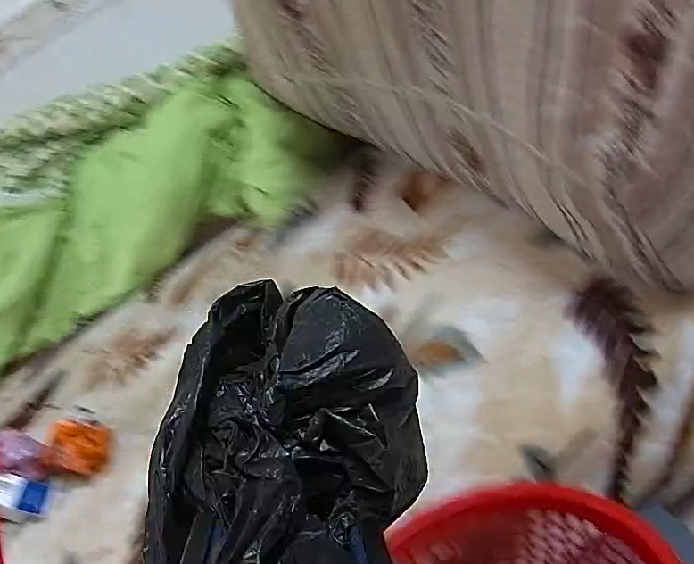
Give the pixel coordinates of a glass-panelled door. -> glass-panelled door not found
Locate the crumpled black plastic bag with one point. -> (287, 449)
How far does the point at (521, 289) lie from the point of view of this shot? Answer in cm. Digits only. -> 46.3
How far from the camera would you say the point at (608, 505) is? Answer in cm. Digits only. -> 25.9
